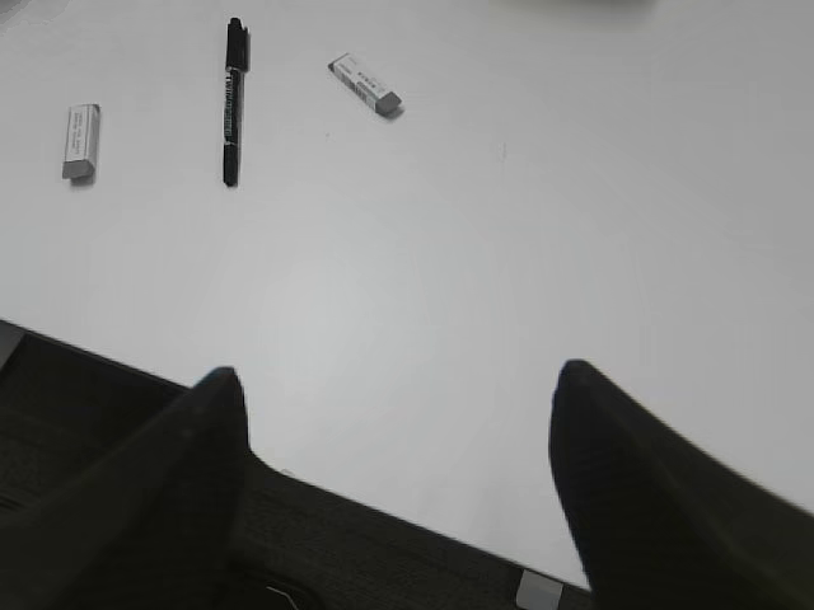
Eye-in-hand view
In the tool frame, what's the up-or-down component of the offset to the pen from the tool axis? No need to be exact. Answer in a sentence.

For the arm to point straight at the pen, its up/down shift in the gripper's own frame is 48 millimetres up.

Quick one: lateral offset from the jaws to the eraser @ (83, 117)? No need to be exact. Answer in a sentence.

The left/right gap between the gripper fingers and the eraser @ (83, 117) measures 201 millimetres left.

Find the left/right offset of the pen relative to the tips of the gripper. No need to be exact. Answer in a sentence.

The horizontal offset in the image from the tool tip to the pen is 108 millimetres left.

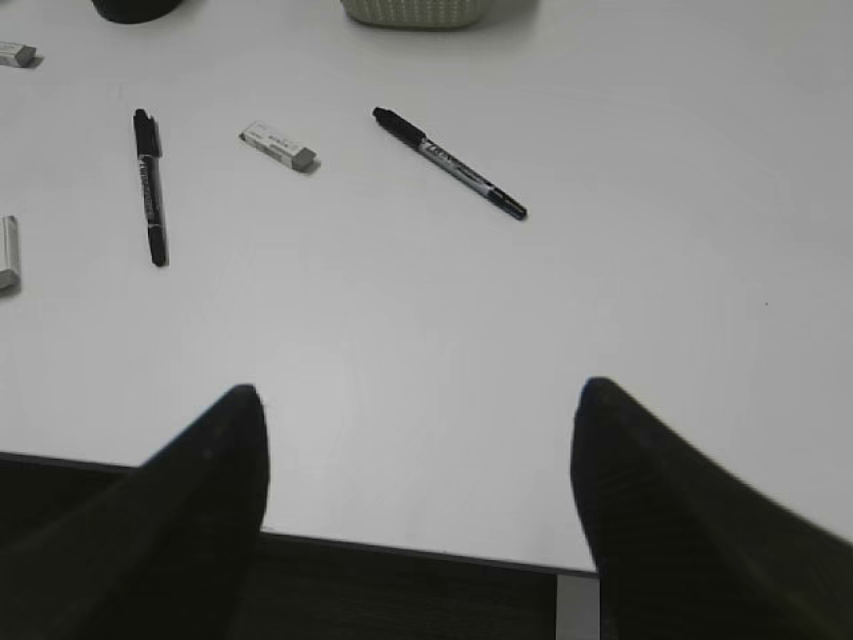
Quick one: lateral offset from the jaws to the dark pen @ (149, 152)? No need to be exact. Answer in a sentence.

The left/right gap between the gripper fingers and the dark pen @ (149, 152) measures 183 millimetres left.

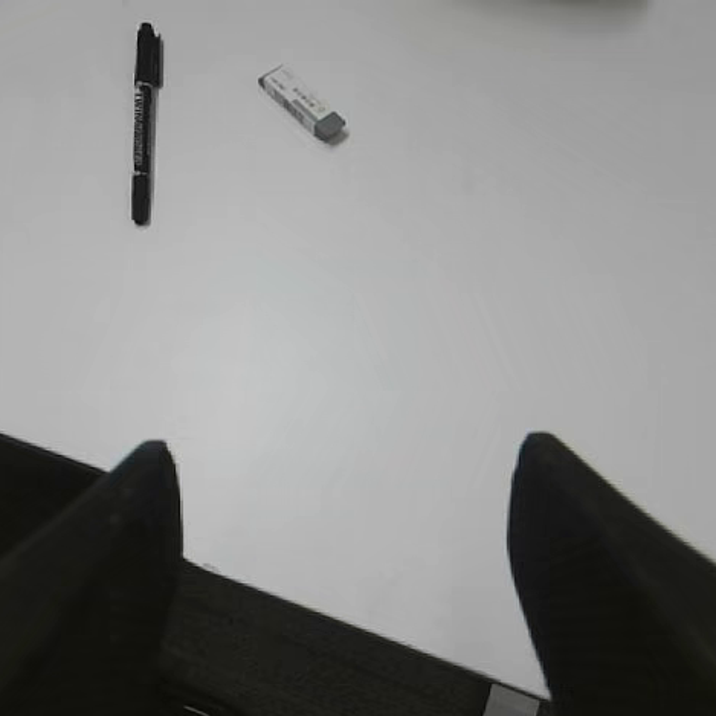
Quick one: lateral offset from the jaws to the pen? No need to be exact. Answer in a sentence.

The left/right gap between the gripper fingers and the pen measures 110 millimetres left.

